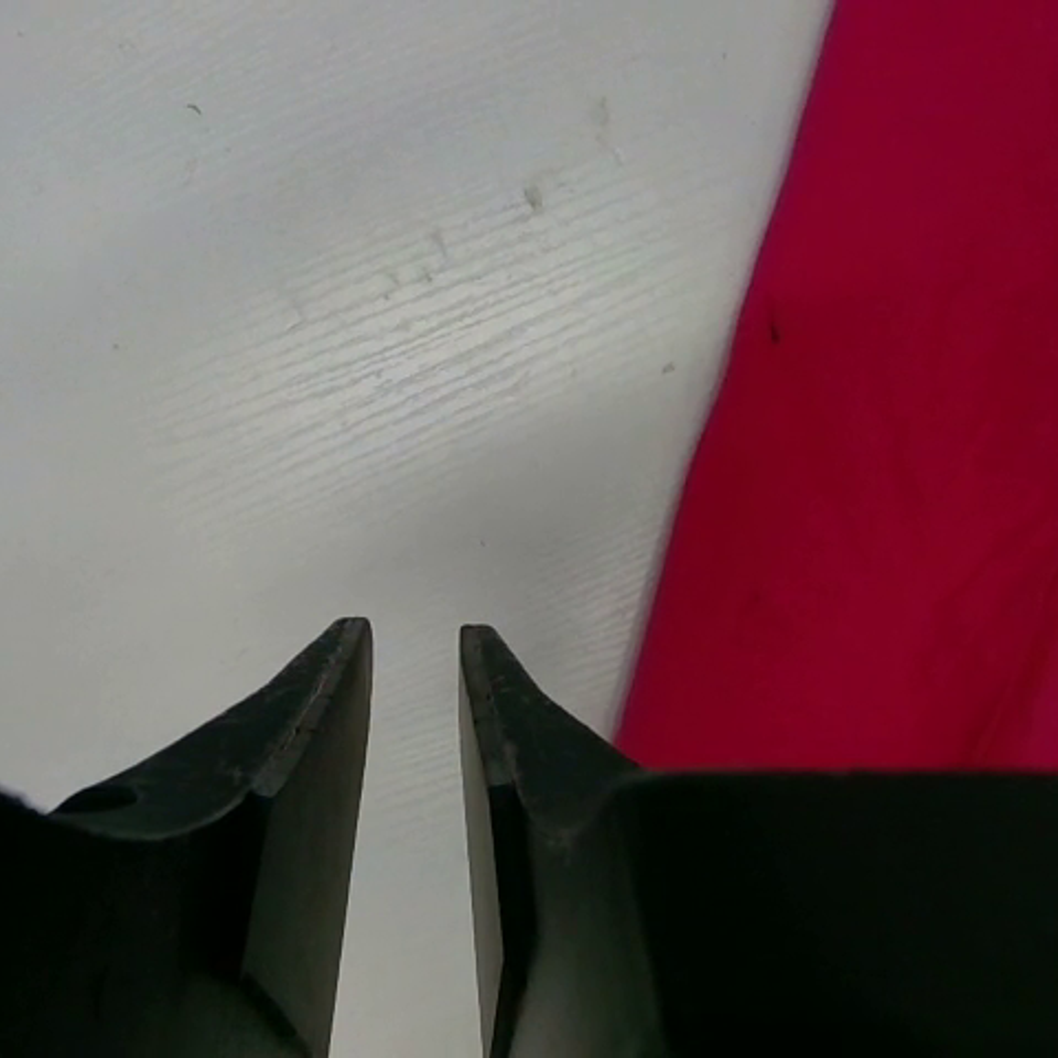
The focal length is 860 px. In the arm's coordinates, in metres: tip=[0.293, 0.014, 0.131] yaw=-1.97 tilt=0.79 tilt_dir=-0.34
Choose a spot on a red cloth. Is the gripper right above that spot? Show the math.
Red cloth: at (911, 578)
Spot straight below the gripper: (452, 561)
Offset right in the image ≈ 0.135 m
Offset up in the image ≈ -0.003 m
Image right, in the arm's axes = (cos(yaw), sin(yaw)) = (cos(-1.97), sin(-1.97)) = (-0.389, -0.921)
Image up, in the arm's axes = (-sin(yaw), cos(yaw)) = (0.921, -0.389)
Move = offset right * image right + offset up * image up = 0.135 * (-0.389, -0.921) + (-0.003) * (0.921, -0.389) = (-0.055, -0.123) m
Goal = tip + move = (0.293, 0.014) + (-0.055, -0.123) = (0.238, -0.109) m
Length of the move = sqrt((-0.055)^2 + (-0.123)^2) = 0.135 m
Lined up (within 0.02 m)? 0.135 >= 0.02, so no
